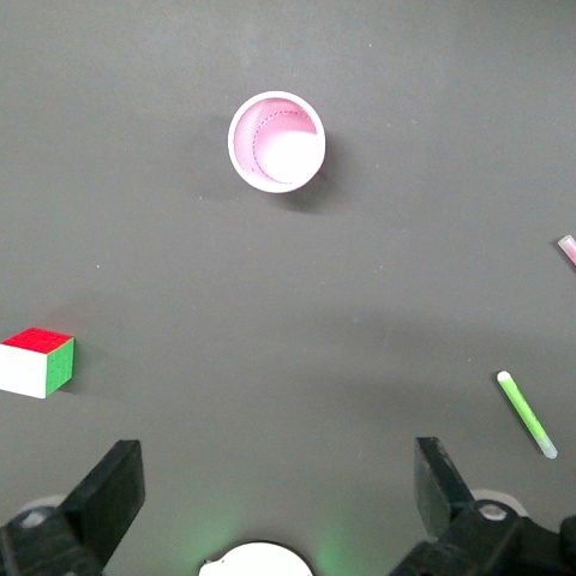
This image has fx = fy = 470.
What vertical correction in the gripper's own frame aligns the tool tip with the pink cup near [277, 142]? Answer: up: 19.9 cm
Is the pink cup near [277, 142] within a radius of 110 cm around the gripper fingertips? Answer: yes
